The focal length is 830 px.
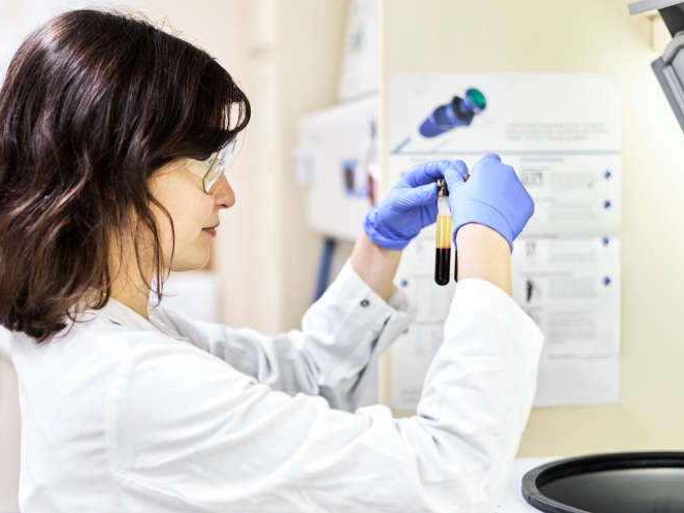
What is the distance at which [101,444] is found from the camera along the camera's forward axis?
3.03 ft

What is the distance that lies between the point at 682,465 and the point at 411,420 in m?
0.60

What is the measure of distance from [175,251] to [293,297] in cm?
135

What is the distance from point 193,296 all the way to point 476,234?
6.85 ft

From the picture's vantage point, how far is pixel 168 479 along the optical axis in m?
0.92

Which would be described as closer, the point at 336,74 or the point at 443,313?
the point at 443,313

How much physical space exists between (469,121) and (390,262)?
0.27 metres

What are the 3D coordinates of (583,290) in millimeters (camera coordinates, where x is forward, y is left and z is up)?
(1436, -417, -59)

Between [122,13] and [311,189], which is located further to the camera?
[311,189]

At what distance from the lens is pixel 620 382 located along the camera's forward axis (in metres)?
1.47

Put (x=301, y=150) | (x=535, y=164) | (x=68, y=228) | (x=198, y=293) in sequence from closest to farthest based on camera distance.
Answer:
(x=68, y=228), (x=535, y=164), (x=301, y=150), (x=198, y=293)

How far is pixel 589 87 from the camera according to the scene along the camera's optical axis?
1418mm

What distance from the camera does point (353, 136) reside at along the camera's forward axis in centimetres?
199

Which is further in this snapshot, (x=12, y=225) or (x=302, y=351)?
(x=302, y=351)

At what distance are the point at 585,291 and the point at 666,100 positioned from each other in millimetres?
356

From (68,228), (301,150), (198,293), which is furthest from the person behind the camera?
(198,293)

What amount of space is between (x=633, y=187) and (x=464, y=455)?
28.4 inches

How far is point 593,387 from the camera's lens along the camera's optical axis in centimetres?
146

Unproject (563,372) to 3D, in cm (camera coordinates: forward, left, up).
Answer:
(145, -39, -20)

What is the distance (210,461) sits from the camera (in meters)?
0.91

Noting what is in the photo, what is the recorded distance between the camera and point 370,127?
1.84m

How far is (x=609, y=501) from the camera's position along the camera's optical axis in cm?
132

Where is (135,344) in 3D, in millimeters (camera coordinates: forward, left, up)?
(963, 239, -101)
